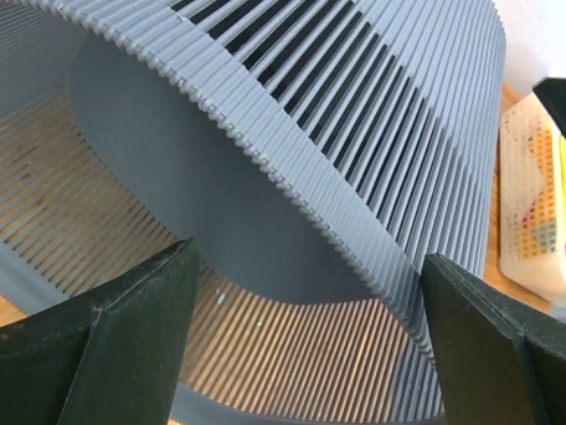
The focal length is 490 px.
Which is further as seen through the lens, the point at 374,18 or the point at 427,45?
the point at 427,45

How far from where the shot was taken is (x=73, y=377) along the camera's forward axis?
3.00 inches

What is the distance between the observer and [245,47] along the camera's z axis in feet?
0.428

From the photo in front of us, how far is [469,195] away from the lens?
0.192m

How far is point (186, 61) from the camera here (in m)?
0.113

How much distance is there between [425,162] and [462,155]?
33mm

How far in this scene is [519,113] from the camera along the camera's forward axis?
721 millimetres

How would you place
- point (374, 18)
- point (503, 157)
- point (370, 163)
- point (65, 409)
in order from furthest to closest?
1. point (503, 157)
2. point (374, 18)
3. point (370, 163)
4. point (65, 409)

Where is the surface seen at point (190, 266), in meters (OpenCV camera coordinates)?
(-0.027, 0.016, 0.145)

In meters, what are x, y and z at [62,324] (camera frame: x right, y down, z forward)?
(-0.038, 0.019, 0.086)

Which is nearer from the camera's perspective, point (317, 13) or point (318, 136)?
point (318, 136)

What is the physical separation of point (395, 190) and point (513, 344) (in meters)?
0.078

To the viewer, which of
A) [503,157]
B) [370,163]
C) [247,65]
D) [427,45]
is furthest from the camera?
[503,157]

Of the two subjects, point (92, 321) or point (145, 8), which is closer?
point (92, 321)

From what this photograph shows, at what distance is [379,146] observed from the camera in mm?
157

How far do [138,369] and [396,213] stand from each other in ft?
0.286

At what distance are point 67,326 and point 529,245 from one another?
65.4cm

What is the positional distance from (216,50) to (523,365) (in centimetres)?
9.8

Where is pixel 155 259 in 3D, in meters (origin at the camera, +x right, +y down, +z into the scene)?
(-0.034, 0.012, 0.131)

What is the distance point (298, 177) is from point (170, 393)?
2.54 inches

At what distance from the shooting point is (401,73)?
0.180 meters

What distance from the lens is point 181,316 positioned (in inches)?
5.36

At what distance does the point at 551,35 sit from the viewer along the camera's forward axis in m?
0.709
